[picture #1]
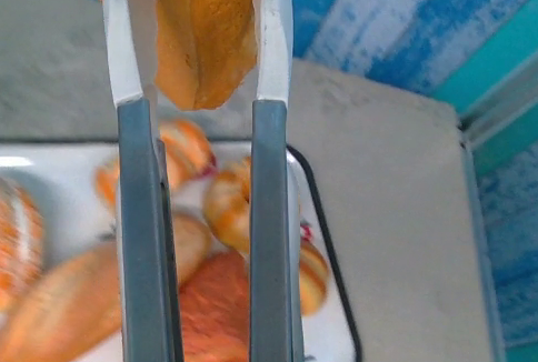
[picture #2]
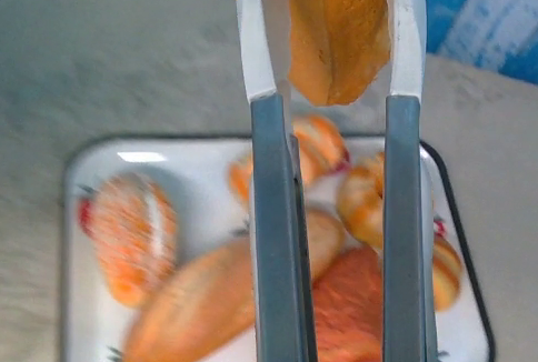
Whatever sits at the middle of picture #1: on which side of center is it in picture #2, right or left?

right

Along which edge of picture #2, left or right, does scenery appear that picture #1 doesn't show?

left

